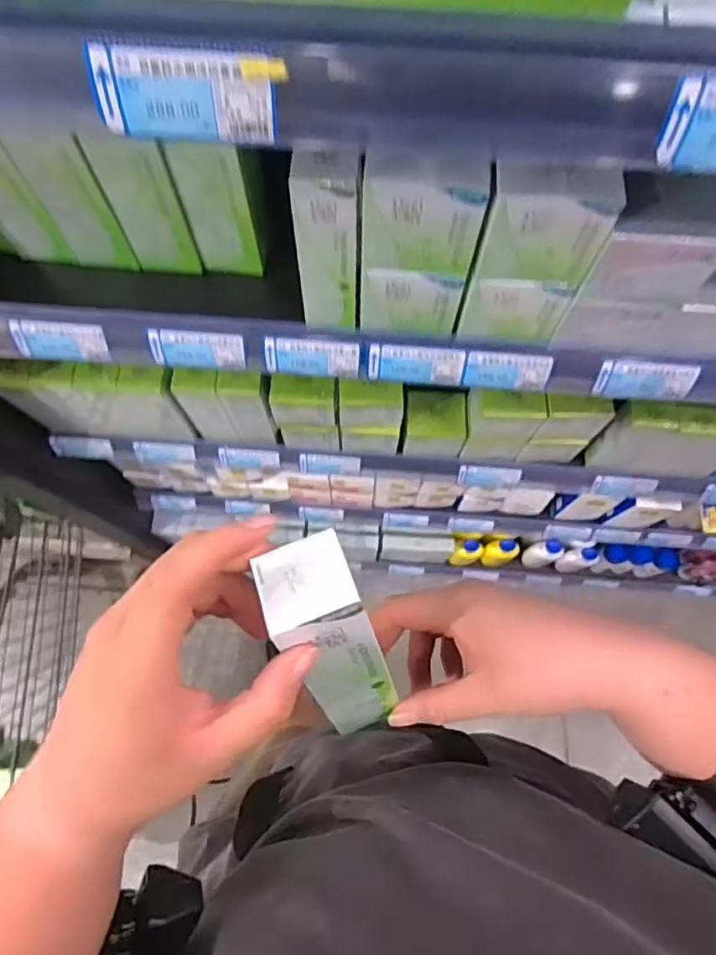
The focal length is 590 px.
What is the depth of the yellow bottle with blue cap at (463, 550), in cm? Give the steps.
Edge pixels: (451, 554), (483, 553)
Real span ≈ 6.7 cm
Span in the image = √((483 − 451)² + (554 − 553)²) = 32 px
Distance = focal length × real span / span in the image = 590 × 6.7 / 32 = 123.5 cm
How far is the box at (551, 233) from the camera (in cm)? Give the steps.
Edge pixels: (490, 212), (622, 211)
Real span ≈ 8.6 cm
Span in the image = √((622 − 490)² + (212 − 211)²) = 132 px
Distance = focal length × real span / span in the image = 590 × 8.6 / 132 = 38.4 cm
